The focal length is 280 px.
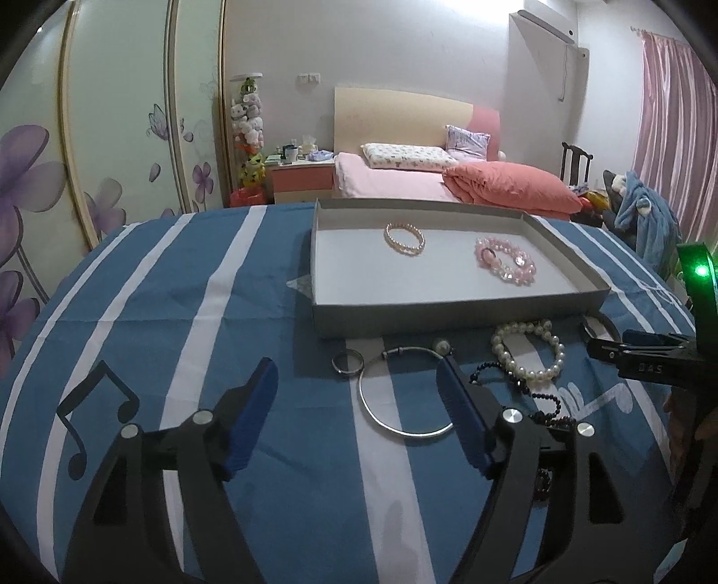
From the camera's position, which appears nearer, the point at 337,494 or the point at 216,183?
the point at 337,494

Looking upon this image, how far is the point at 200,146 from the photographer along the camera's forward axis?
4.423ft

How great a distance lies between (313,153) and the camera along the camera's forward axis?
6.047 ft

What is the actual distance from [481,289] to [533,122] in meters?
2.885

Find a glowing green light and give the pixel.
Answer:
(699,271)

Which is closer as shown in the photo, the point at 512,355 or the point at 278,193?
the point at 512,355

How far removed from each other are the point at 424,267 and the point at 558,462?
0.239 metres

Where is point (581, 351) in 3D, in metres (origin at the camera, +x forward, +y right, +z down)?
(0.191, 0.209, 0.055)

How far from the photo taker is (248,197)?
1751 mm

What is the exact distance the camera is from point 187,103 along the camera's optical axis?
3.481ft

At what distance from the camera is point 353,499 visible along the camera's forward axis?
0.114m

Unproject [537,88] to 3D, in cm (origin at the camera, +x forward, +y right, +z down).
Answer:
(170.4, 176.9, -201.5)

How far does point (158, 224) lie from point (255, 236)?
8.53 inches

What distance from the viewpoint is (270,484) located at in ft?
0.381

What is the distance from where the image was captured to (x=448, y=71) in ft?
5.396

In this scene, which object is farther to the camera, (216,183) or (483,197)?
(216,183)

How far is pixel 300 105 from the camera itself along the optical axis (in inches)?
68.14

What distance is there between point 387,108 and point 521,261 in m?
2.036
